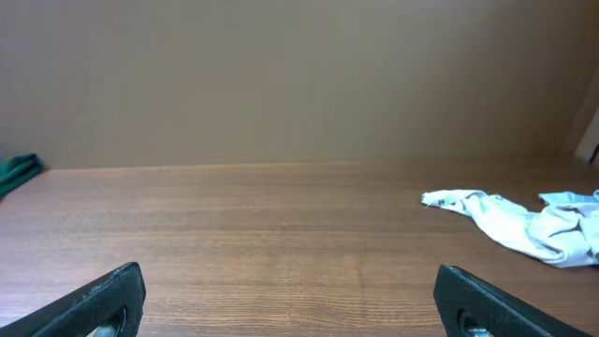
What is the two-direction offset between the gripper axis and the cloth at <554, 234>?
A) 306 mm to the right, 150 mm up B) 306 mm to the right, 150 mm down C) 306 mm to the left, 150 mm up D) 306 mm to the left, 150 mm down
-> B
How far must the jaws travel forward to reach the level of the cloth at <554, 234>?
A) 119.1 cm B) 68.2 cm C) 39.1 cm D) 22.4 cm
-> D
